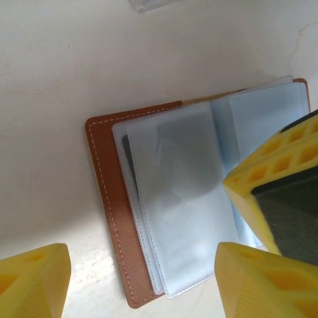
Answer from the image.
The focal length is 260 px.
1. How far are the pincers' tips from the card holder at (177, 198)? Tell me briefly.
The card holder at (177, 198) lies roughly 6.1cm from the fingertips.
